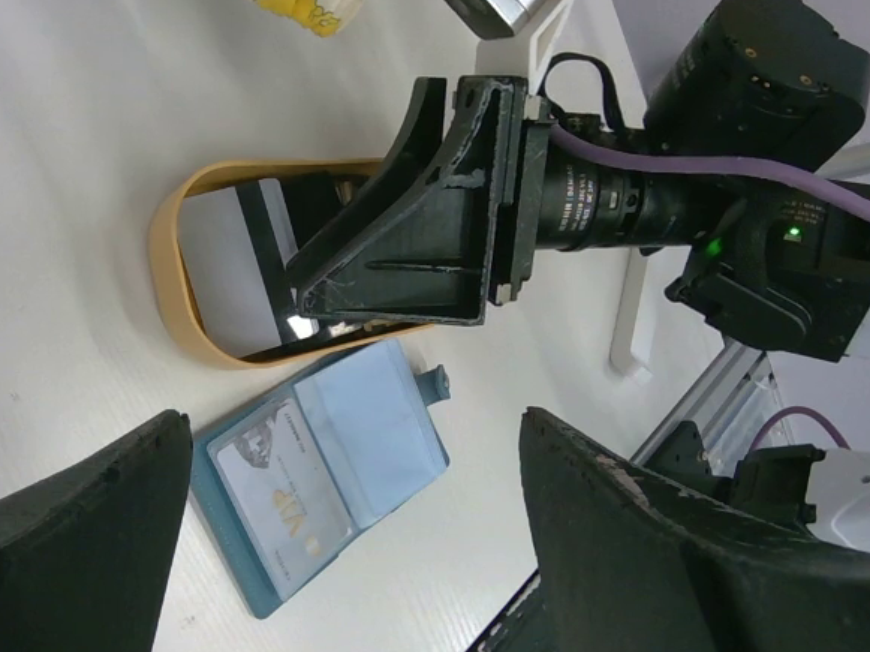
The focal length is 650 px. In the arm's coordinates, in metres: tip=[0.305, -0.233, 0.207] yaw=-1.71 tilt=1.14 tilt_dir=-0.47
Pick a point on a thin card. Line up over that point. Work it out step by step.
Thin card: at (268, 460)
Where the gripper would land: (116, 430)
Offset right in the picture: about 0.078 m
Offset up in the picture: about -0.016 m
Picture right, in the arm's axes = (cos(yaw), sin(yaw)) = (cos(-1.71), sin(-1.71)) = (-0.139, -0.990)
Picture up, in the arm's axes = (-sin(yaw), cos(yaw)) = (0.990, -0.139)
Move = offset right * picture right + offset up * picture up = 0.078 * (-0.139, -0.990) + (-0.016) * (0.990, -0.139) = (-0.027, -0.075) m
Target = tip + move = (0.305, -0.233) + (-0.027, -0.075) = (0.278, -0.308) m
Length of the move = sqrt((-0.027)^2 + (-0.075)^2) = 0.080 m
Already lined up (within 0.02 m)? 0.080 >= 0.02, so no
